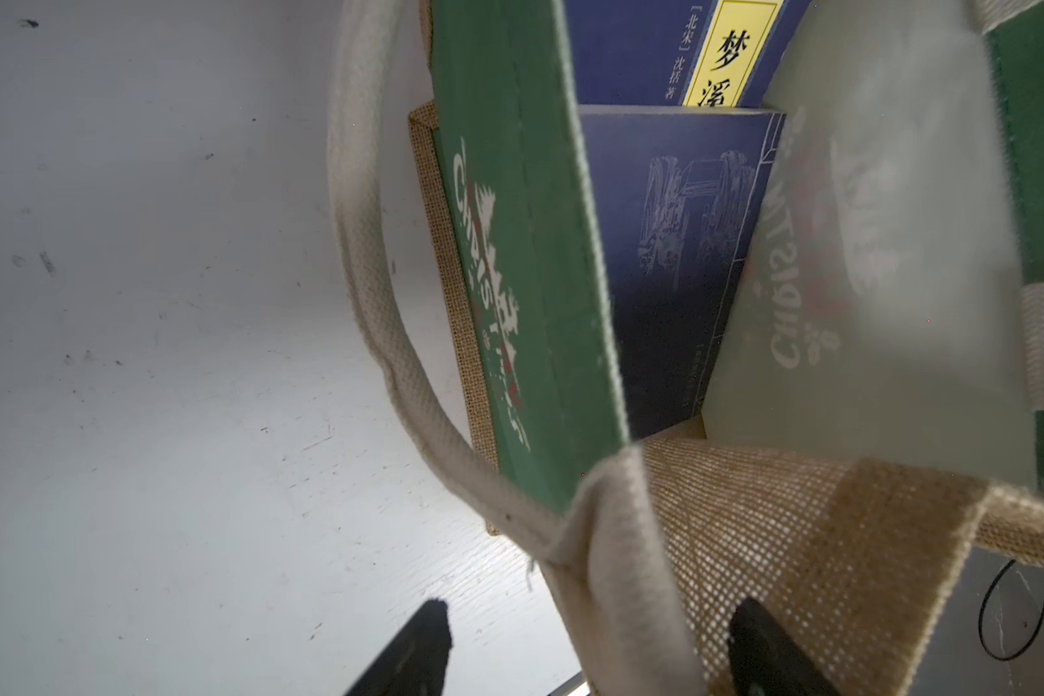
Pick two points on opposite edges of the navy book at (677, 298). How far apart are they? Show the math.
Actual size ~ 18.3 cm
Endpoints: (675, 423), (682, 109)
Size in the image = sqrt((682 - 675)**2 + (423 - 109)**2) = 314 px
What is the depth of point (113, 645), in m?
0.225
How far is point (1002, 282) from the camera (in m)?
0.149
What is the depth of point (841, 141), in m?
0.191
